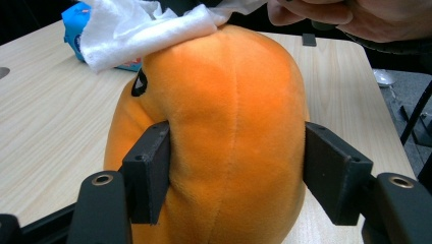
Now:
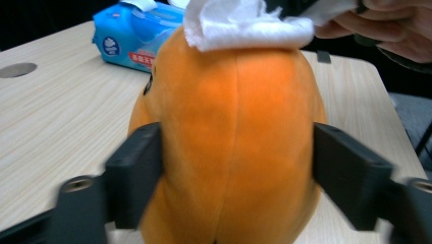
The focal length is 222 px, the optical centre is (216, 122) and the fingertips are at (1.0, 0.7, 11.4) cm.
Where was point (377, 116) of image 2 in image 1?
[362, 100]
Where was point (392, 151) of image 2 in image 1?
[375, 137]
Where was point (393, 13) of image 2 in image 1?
out of view
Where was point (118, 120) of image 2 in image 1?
[93, 123]
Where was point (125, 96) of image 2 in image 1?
[101, 96]
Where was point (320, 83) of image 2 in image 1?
[304, 68]
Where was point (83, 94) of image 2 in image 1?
[57, 96]
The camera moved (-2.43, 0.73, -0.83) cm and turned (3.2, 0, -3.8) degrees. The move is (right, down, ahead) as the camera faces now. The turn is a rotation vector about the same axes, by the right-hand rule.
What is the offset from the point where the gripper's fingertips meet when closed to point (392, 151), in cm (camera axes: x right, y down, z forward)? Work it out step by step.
In image 1: (375, 137)
Lens distortion: small
Corrected for the turn = (375, 137) rotated by (-3.2, 0, 3.8) degrees = (374, 160)
Shift in x = 374 - 392 = -18 px
Pixels from centre = 374 - 216 = 158 px
Depth = (focal length * move right - pixels from centre * move ahead) / shift = (222 * (-2.43) - 158 * (-0.83)) / (-18) = (-539.46 - (-131.14)) / (-18) = -408.32 / (-18) = 22.7 cm
Right of the camera ≈ 18.3 cm
Down from the camera ≈ 3.1 cm
From the fingertips = (right, down, depth) - fingertips = (18.3, 3.1, 22.7) - (1.0, 0.7, 11.4) = (17.3, 2.4, 11.3) cm
Between the fingers? no
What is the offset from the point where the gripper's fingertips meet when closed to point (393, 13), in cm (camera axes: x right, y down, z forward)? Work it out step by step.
In image 1: out of view, so can't triangulate
Depth by eye ≈ 14.4 cm
Right of the camera ≈ 11.7 cm
Down from the camera ≈ -7.1 cm
From the fingertips = (right, down, depth) - fingertips = (11.7, -7.1, 14.4) - (1.0, 0.7, 11.4) = (10.7, -7.8, 3.0) cm
Between the fingers? no
